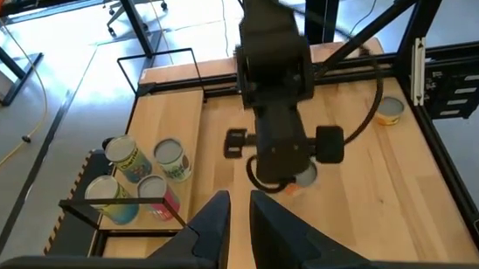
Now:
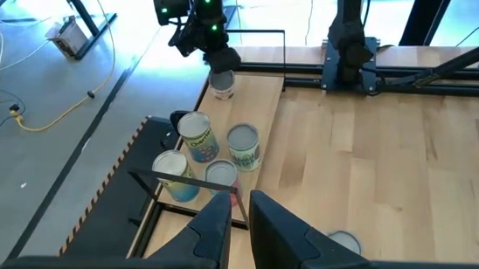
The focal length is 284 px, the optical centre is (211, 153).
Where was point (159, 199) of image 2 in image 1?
[101, 227]
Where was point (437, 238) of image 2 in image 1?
[350, 204]
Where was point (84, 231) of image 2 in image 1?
out of view
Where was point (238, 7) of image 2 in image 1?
[163, 31]
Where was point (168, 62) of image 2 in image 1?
[102, 93]
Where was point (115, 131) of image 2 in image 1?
[59, 172]
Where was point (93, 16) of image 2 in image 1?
[16, 58]
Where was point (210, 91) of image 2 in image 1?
[136, 114]
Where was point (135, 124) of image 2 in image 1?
[80, 161]
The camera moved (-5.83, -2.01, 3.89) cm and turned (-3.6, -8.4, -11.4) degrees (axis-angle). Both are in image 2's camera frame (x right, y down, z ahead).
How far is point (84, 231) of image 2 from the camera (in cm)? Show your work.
Match in image 1: out of view, so can't triangulate
Depth ≈ 160.6 cm
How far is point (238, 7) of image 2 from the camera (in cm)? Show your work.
Match in image 1: (163, 31)
Lens distortion: small
Corrected for the turn = (163, 31) rotated by (3.6, 8.4, 11.4) degrees = (231, 7)
Parallax in x = 231 - 238 = -7 px, too small to triangulate
Depth ≈ 258.0 cm
